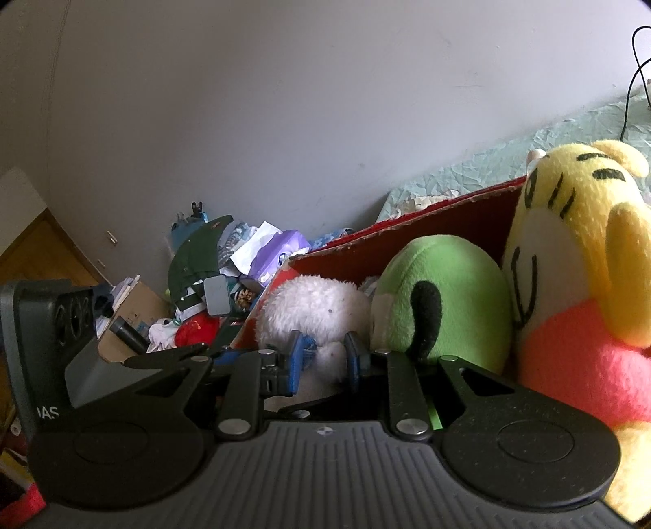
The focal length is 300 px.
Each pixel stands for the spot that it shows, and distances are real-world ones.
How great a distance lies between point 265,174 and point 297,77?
10.65 inches

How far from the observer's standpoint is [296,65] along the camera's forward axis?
0.51m

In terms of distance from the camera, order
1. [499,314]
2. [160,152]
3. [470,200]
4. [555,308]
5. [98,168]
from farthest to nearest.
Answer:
[98,168] → [160,152] → [470,200] → [499,314] → [555,308]

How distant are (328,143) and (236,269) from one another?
0.34 metres

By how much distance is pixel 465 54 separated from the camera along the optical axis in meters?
0.39

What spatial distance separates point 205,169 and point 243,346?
2.297 feet

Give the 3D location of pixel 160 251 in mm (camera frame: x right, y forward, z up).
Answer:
(-723, 1202, 57)

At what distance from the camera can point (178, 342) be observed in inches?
26.33

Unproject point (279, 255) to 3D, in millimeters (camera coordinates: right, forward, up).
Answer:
(-94, 624, 18)

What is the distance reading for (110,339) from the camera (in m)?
0.84

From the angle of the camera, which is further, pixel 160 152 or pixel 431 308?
pixel 160 152

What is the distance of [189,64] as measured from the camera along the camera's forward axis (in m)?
0.57

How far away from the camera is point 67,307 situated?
0.307 ft

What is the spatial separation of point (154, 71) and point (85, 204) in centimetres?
109.1

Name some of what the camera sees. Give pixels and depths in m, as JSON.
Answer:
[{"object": "green plush", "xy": [443, 301], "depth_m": 0.109}, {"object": "box wall", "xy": [447, 219], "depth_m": 0.192}, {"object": "yellow bear", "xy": [577, 252], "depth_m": 0.075}, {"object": "white plush", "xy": [313, 305], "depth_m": 0.147}]

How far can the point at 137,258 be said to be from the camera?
136.3cm

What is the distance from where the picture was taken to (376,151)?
585 millimetres

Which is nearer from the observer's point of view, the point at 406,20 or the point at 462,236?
the point at 462,236
